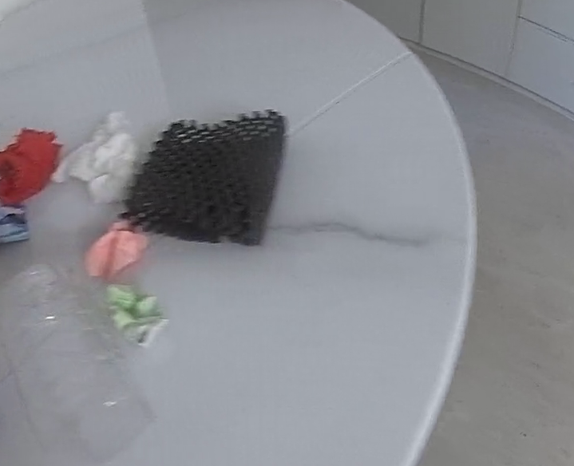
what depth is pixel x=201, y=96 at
Roughly 489 millimeters.
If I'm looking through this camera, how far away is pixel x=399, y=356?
Roughly 284 millimeters.
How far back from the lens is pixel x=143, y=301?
Roughly 296 millimeters.
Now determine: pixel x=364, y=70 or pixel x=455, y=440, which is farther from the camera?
Pixel x=455, y=440.
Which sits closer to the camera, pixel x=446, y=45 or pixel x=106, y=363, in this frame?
Pixel x=106, y=363.
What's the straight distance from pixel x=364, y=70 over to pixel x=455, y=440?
Roughly 804 millimeters.
